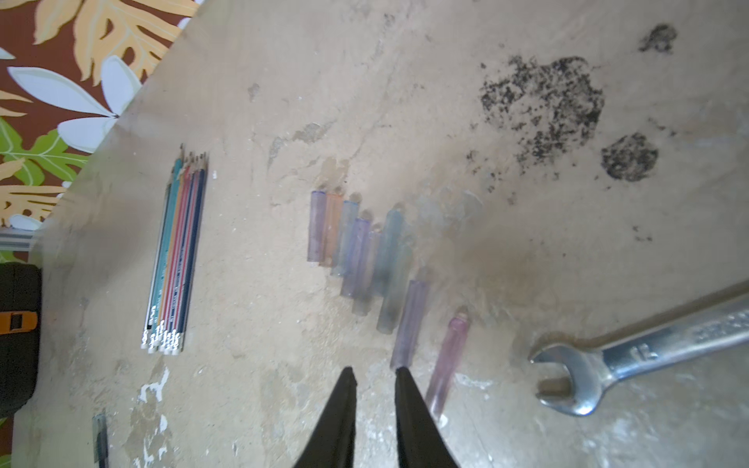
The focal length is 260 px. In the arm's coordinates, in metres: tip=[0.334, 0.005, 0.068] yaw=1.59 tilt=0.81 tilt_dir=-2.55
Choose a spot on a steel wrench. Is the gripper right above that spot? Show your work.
Steel wrench: at (638, 355)
Where the gripper would land: (425, 351)
Offset right in the picture ≈ 0.086 m
Offset up in the picture ≈ 0.008 m
Picture right, in the arm's axes = (cos(yaw), sin(yaw)) = (cos(1.59), sin(1.59)) = (-0.019, 1.000)
Picture up, in the arm's axes = (-sin(yaw), cos(yaw)) = (-1.000, -0.019)
Move = offset right × picture right + offset up × picture up = 0.086 × (-0.019, 1.000) + 0.008 × (-1.000, -0.019) = (-0.010, 0.086) m
Goal = tip + move = (0.334, 0.005) + (-0.010, 0.086) = (0.324, 0.091) m
Length of the move = √((-0.010)² + 0.086²) = 0.087 m
Lined up (within 0.02 m)? 0.087 ≥ 0.02, so no
